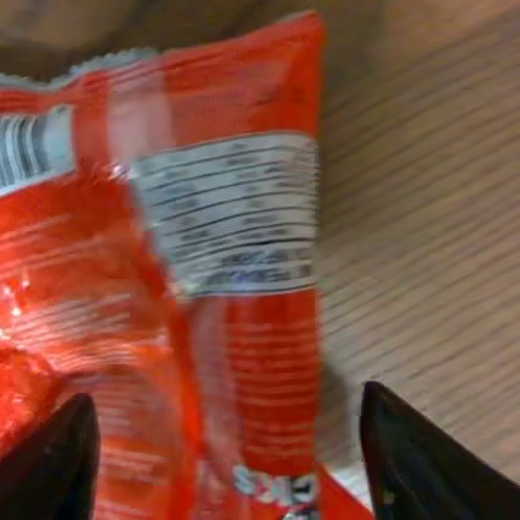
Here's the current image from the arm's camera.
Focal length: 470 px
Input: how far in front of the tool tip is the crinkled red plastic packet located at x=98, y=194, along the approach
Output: Looks like 0.017 metres.
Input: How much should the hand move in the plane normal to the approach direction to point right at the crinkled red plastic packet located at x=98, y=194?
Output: Move 0.023 metres to the left and 0.044 metres up.
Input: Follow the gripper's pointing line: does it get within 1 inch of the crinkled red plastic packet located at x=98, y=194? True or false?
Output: false
